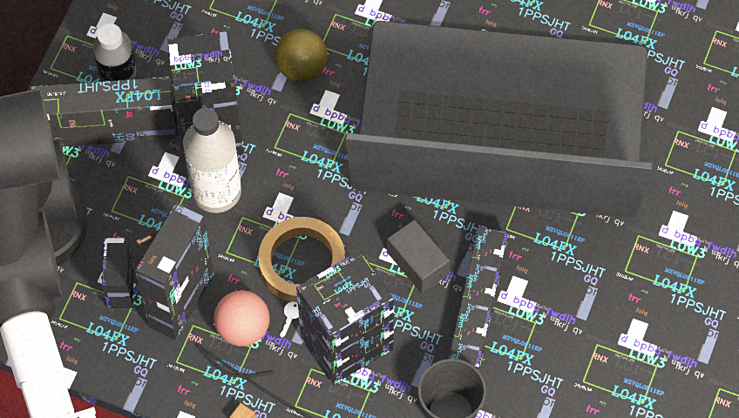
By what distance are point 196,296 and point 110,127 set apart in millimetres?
246

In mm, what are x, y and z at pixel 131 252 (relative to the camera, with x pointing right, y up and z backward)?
(-289, -52, -2858)

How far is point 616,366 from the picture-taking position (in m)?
2.834

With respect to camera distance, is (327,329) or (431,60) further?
(431,60)

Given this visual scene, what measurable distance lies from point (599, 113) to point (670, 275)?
230 mm

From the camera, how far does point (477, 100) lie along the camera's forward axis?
2971 mm

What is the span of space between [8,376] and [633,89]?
1212 millimetres

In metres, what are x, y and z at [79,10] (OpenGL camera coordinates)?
(-0.374, 0.256, -3.044)

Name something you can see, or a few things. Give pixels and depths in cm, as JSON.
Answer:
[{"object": "ball", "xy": [301, 55], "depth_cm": 294.3}]

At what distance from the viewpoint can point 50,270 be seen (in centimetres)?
261.6

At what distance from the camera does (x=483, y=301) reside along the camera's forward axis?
282.3 cm

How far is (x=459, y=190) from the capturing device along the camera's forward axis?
287.6 cm

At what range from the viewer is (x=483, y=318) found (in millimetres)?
2814

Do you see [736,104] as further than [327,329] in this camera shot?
Yes

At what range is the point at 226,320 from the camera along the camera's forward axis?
2799 millimetres

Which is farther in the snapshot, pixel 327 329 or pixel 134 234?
pixel 134 234

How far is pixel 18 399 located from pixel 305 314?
3.438 feet

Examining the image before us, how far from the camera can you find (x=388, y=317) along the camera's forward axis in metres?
2.741
